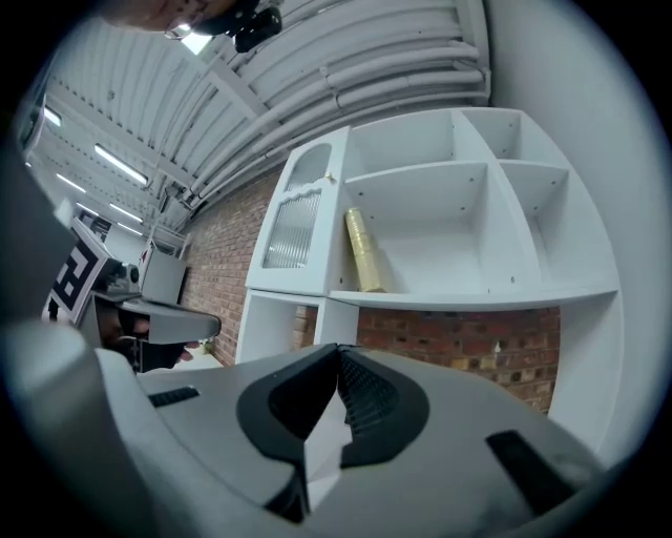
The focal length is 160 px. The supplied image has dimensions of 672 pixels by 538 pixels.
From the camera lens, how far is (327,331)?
1.083 feet

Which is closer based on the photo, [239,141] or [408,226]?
[408,226]

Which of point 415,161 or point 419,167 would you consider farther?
point 415,161

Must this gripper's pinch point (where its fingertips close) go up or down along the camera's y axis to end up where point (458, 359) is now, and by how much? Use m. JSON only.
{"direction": "down", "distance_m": 0.254}

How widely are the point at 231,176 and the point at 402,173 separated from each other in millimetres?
2042

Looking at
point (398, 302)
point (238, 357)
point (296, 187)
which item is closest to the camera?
point (398, 302)

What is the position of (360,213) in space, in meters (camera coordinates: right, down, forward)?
(0.061, -0.139, 0.399)

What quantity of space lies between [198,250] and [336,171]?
2.268m

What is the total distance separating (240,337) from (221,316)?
0.871 m

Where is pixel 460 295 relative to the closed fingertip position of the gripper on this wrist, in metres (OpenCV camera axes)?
(0.223, -0.003, 0.129)

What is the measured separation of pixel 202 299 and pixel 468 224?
202.3cm

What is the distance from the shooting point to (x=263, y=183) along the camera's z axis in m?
1.388

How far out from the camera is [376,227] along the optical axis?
1.961 feet

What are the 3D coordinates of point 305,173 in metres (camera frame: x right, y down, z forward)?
(-0.116, -0.334, 0.514)

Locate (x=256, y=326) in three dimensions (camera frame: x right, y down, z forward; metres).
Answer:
(-0.259, 0.190, 0.461)

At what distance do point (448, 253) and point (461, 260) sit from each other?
45 millimetres

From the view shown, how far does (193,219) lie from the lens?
8.519 ft

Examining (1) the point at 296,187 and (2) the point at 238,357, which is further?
(1) the point at 296,187

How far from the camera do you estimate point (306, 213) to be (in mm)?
439

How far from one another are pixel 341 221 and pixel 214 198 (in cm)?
295.8

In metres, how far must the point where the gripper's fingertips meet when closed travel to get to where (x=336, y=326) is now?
0.279

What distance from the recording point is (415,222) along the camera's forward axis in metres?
0.533

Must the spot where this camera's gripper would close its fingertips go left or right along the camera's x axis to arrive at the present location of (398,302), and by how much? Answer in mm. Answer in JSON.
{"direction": "right", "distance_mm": 123}

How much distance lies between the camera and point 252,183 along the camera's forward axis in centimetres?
153.1

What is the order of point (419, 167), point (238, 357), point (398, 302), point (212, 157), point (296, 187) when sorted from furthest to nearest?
point (212, 157), point (296, 187), point (238, 357), point (419, 167), point (398, 302)

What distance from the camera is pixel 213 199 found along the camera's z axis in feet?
7.245

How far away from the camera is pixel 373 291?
32.7 centimetres
